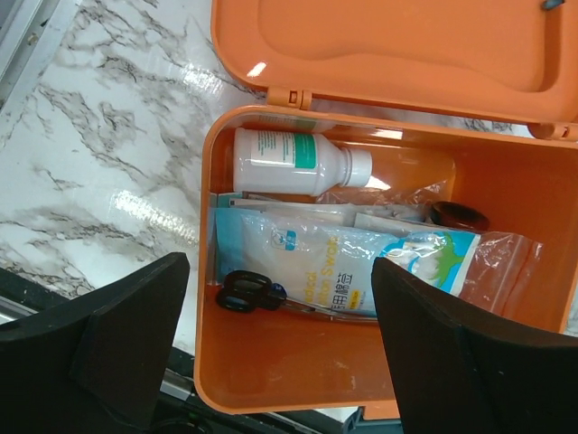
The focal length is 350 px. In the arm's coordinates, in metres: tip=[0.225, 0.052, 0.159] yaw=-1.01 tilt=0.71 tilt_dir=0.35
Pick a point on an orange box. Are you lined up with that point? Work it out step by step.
Orange box: pixel (498, 61)
Where the gripper would land if lowered vertically: (256, 223)
Error right in the image ≈ 0.140 m
Error up in the image ≈ 0.100 m
Image right, in the arm's axes = (cos(yaw), sin(yaw)) = (cos(-1.01), sin(-1.01)) = (0.532, -0.847)
Image up, in the arm's axes = (-sin(yaw), cos(yaw)) = (0.847, 0.532)
Move = error right × image right + error up × image up = 0.140 × (0.532, -0.847) + 0.100 × (0.847, 0.532) = (0.159, -0.065) m
Goal = tip + move = (0.225, 0.052) + (0.159, -0.065) = (0.384, -0.013) m
Length of the move = √(0.159² + (-0.065)²) = 0.172 m
Lined up (within 0.02 m)? 0.172 ≥ 0.02, so no
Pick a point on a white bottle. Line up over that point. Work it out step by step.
White bottle: pixel (275, 162)
Where the gripper would land if lowered vertically: (256, 223)
Error right in the image ≈ 0.013 m
Error up in the image ≈ 0.041 m
Image right, in the arm's axes = (cos(yaw), sin(yaw)) = (cos(-1.01), sin(-1.01)) = (0.532, -0.847)
Image up, in the arm's axes = (-sin(yaw), cos(yaw)) = (0.847, 0.532)
Move = error right × image right + error up × image up = 0.013 × (0.532, -0.847) + 0.041 × (0.847, 0.532) = (0.042, 0.011) m
Goal = tip + move = (0.225, 0.052) + (0.042, 0.011) = (0.267, 0.063) m
Length of the move = √(0.042² + 0.011²) = 0.043 m
Lined up before the move (within 0.02 m)? 0.043 ≥ 0.02, so no
